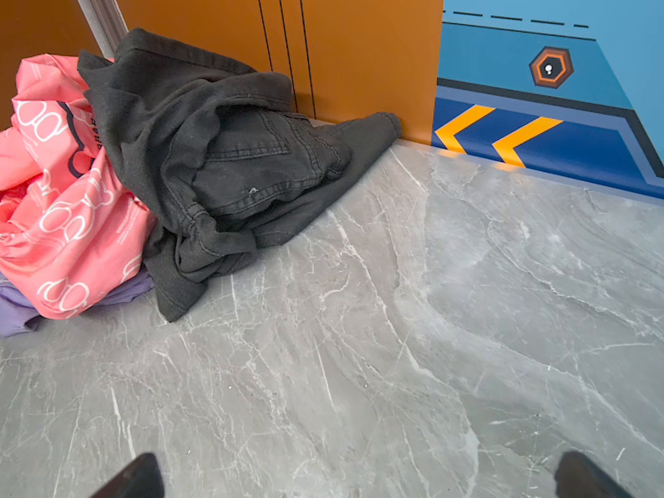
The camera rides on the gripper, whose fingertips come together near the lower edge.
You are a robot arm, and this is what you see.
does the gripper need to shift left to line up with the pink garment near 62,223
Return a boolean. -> true
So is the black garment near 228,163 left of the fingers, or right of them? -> left
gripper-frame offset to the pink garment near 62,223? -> left by 23.3 cm / down by 4.1 cm / forward by 23.2 cm
